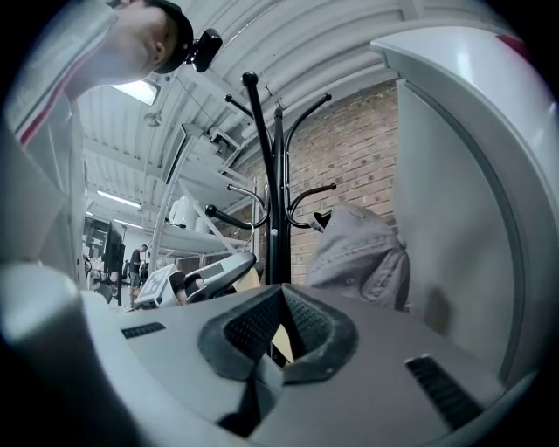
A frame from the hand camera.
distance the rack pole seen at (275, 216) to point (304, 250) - 22in
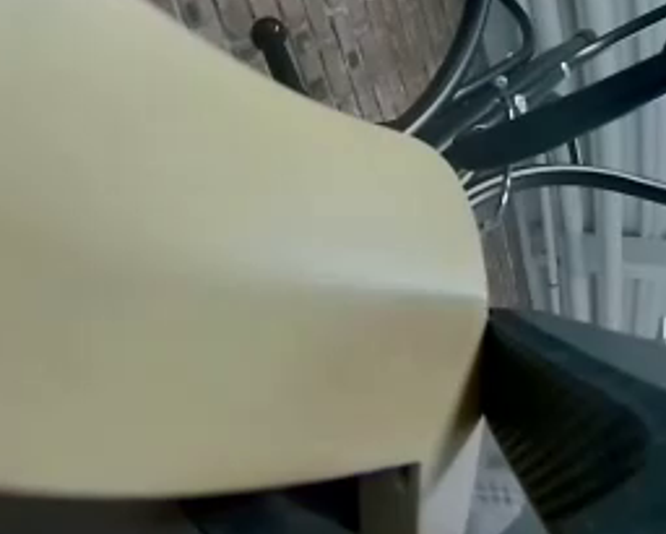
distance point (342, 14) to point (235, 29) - 10in
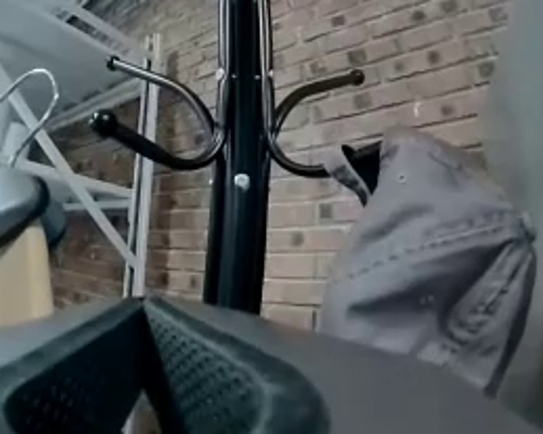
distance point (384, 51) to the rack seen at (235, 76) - 24in
